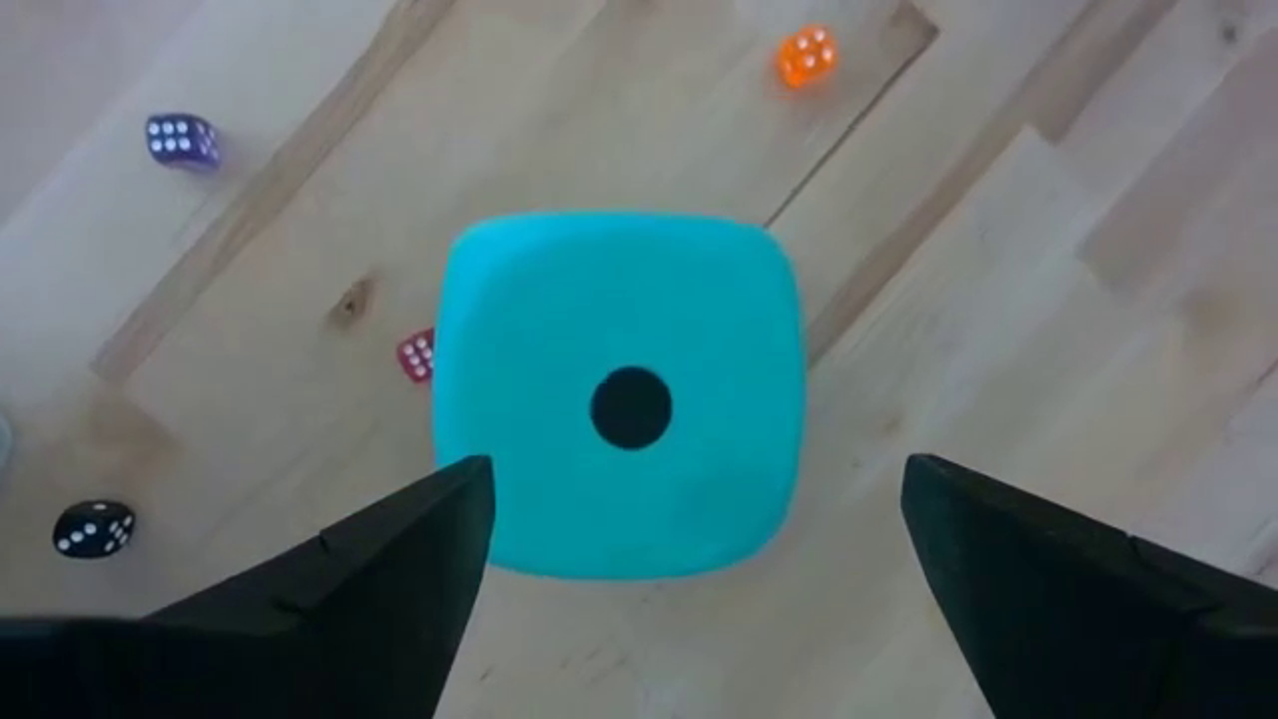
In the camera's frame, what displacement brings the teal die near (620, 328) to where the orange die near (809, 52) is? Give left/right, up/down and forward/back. Right by 5.8 cm, up by 9.2 cm and forward by 7.1 cm
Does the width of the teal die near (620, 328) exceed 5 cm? Yes
